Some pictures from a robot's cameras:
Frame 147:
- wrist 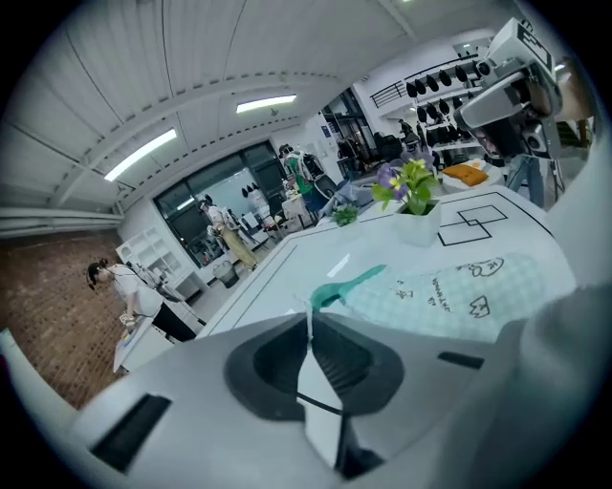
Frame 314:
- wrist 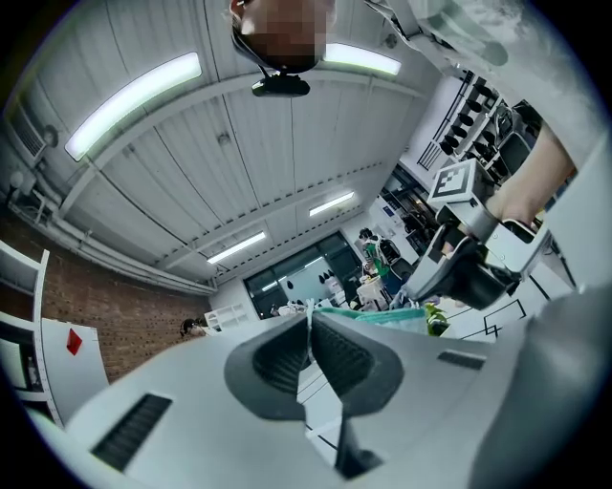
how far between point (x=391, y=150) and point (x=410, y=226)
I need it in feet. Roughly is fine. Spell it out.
Ten feet.
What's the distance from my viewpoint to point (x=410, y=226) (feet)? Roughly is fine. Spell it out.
Sixteen feet.
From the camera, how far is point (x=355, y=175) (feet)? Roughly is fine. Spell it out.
Ten feet.
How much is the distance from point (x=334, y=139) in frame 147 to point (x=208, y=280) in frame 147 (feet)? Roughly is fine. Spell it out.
Twenty feet.
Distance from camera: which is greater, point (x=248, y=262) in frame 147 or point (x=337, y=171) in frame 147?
Point (x=337, y=171) in frame 147.
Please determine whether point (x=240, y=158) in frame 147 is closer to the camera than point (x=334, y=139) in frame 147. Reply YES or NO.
YES.
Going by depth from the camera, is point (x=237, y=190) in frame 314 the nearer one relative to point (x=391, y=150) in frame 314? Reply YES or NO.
YES.
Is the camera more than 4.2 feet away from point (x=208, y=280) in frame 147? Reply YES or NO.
YES.
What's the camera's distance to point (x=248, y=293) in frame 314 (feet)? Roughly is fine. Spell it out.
Thirteen feet.
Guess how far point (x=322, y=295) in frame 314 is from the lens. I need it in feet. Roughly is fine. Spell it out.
Thirteen feet.
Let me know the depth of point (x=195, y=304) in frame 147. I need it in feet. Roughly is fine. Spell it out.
Eight feet.
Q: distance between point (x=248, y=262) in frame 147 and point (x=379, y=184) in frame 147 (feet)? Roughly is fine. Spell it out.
Nine feet.
